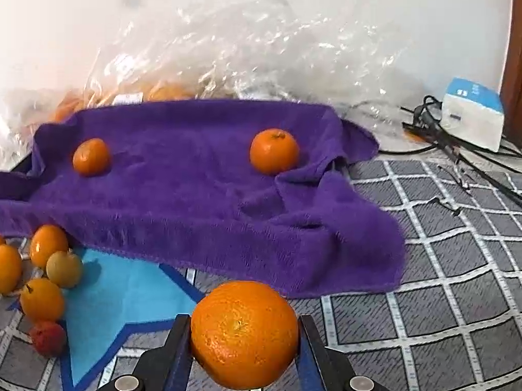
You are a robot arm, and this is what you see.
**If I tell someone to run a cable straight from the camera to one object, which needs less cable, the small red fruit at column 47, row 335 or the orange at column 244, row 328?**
the orange

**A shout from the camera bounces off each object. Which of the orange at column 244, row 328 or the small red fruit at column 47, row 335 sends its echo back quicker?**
the orange

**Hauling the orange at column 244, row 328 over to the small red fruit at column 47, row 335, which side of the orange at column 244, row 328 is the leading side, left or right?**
left

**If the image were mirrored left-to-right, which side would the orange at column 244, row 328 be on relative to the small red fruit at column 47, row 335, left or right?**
left

